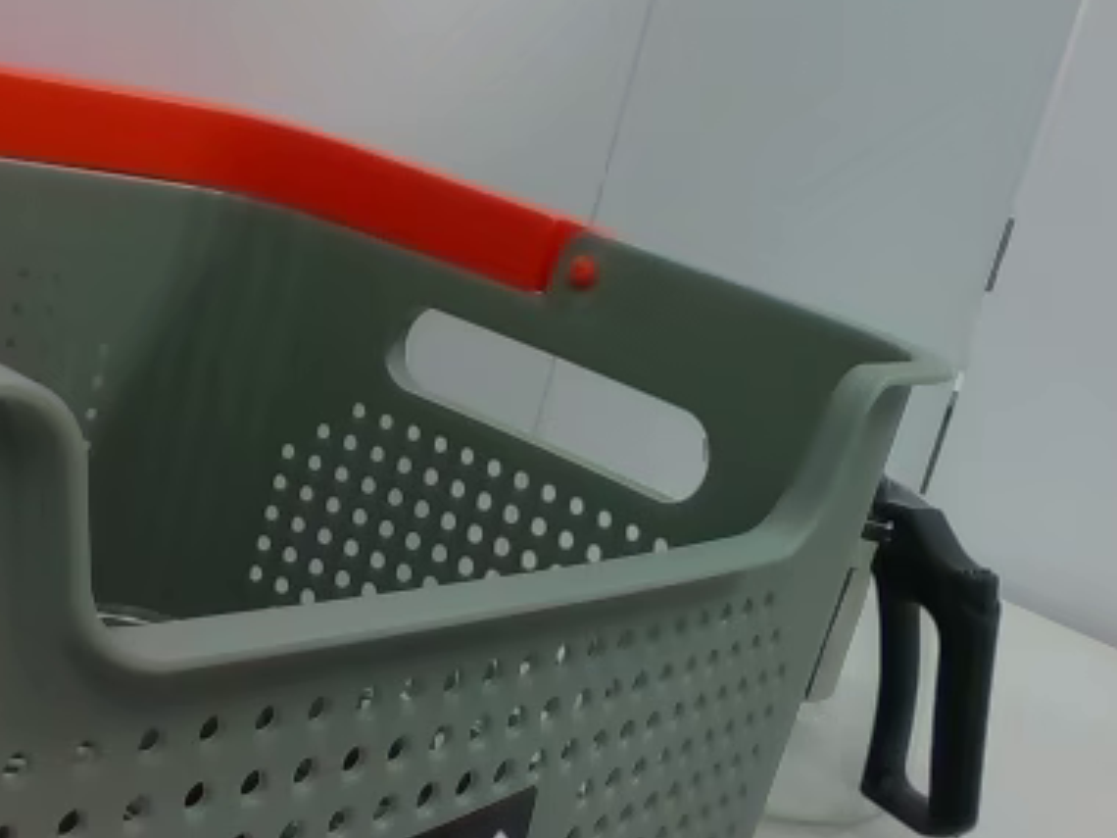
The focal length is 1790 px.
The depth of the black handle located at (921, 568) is 60 centimeters.
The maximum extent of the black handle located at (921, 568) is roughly 11 centimeters.
